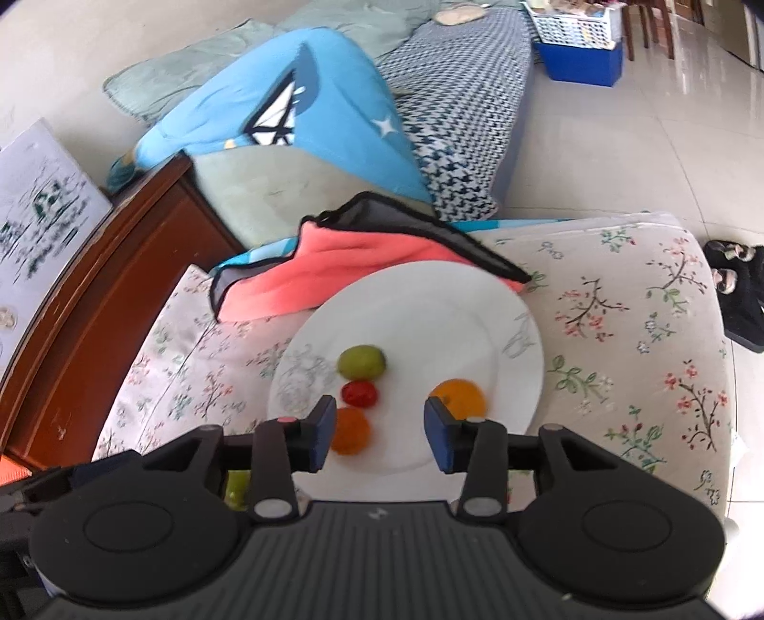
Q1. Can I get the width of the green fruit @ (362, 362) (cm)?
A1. 2.4 centimeters or so.

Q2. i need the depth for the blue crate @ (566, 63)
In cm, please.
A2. Estimated at 107.2 centimeters.

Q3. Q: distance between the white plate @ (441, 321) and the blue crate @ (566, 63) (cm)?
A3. It's about 157.9 centimeters.

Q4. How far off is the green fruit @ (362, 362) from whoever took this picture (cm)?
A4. That's 24.4 centimeters.

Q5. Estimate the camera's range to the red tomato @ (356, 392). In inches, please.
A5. The red tomato @ (356, 392) sits about 9.3 inches away.

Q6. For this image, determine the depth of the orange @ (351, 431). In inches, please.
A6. I'd estimate 8.5 inches.

